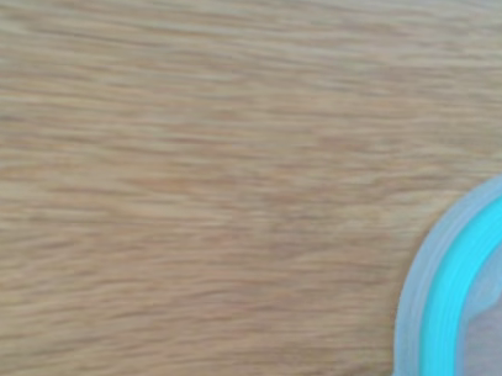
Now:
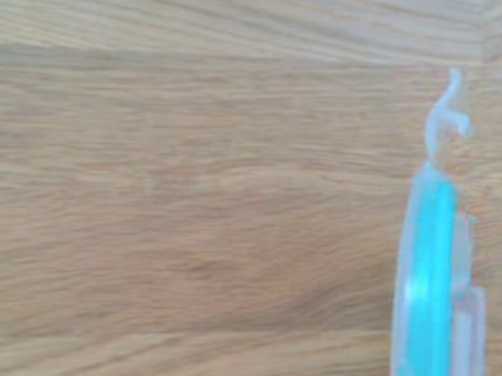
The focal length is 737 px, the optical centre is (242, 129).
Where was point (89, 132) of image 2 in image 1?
[152, 118]
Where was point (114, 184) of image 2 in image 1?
[196, 221]
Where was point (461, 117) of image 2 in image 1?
out of view
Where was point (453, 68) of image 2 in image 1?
out of view
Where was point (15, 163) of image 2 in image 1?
[3, 178]
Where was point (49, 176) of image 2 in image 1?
[73, 207]
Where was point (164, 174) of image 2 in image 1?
[287, 203]
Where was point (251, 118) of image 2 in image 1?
[435, 103]
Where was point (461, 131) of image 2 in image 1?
out of view
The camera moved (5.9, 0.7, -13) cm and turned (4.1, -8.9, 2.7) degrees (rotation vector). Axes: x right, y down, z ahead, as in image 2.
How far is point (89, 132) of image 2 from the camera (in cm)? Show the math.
Same point in image 1: (152, 118)
Lens distortion: small
Corrected for the turn = (152, 118) rotated by (-4.1, 8.9, -2.7) degrees = (268, 172)
Disparity in x = 268 - 89 = 179 px
Pixels from centre = 268 - 242 = 26 px
Depth = (focal length * move right - pixels from centre * move ahead) / disparity = (737 * 5.9 - 26 * (-13)) / 179 = (4348.3 - (-338)) / 179 = 4686.3 / 179 = 26.2 cm
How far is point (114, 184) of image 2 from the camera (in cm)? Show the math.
Same point in image 1: (196, 221)
Lens distortion: small
Corrected for the turn = (196, 221) rotated by (-4.1, 8.9, -2.7) degrees = (317, 275)
Disparity in x = 317 - 114 = 203 px
Pixels from centre = 317 - 242 = 75 px
Depth = (focal length * move right - pixels from centre * move ahead) / disparity = (737 * 5.9 - 75 * (-13)) / 203 = (4348.3 - (-975)) / 203 = 5323.3 / 203 = 26.2 cm
